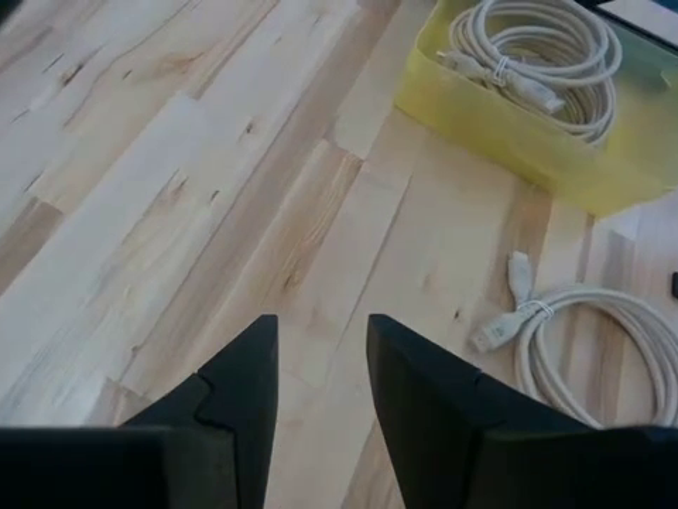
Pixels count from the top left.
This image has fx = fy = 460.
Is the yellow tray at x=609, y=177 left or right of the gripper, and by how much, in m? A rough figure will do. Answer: 0.27 right
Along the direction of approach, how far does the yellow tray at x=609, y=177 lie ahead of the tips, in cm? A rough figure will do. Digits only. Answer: 30
